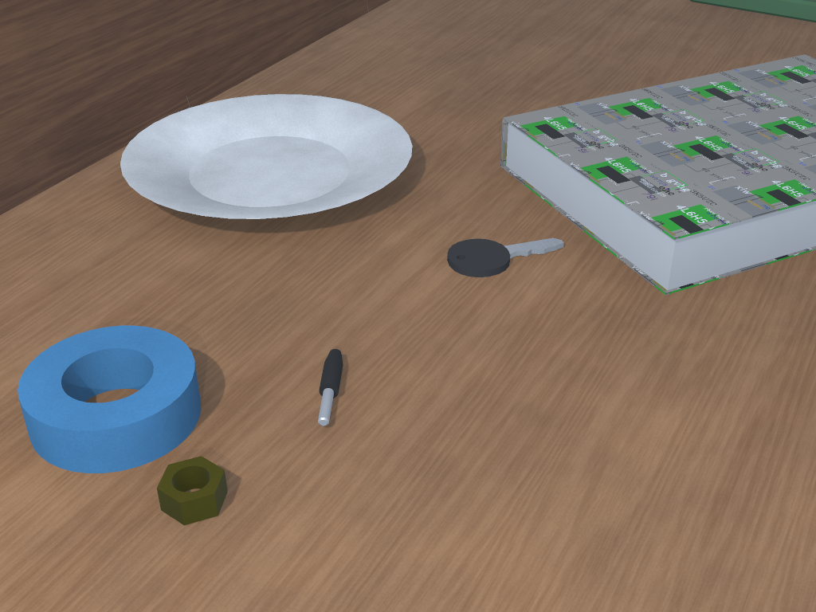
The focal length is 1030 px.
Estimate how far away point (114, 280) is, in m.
0.454
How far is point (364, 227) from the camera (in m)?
0.492
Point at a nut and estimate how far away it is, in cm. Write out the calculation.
Position in the image: (190, 480)
Edges: (159, 499), (226, 481)
Apparent size = √((226 − 159)² + (499 − 481)²) = 69 px
Physical size ≈ 2.2 cm
Depth = focal length × physical size ÷ apparent size = 1030 × 2.2 ÷ 69 = 32.8 cm
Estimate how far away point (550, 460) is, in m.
0.355
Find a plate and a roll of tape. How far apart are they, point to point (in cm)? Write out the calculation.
Plate: pixel (266, 156), depth ≈ 54.9 cm
Roll of tape: pixel (114, 423), depth ≈ 34.3 cm
Difference across the image ≈ 12.1 cm
Depth difference = 54.9 − 34.3 = 20.6 cm
Straight-line distance = √(difference across the image² + depth difference²) = √(12.1² + 20.6²) = 23.9 cm
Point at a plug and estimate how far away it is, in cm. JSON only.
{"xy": [330, 384], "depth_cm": 38.0}
